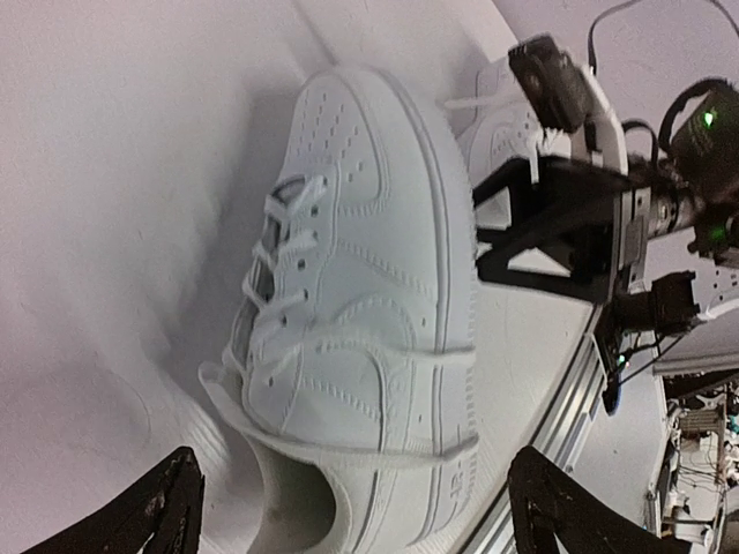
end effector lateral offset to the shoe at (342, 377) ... Left 0.007 metres.
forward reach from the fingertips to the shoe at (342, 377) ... 0.048 metres.
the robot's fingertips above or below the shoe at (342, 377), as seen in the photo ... Below.
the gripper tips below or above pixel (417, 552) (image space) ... Above.
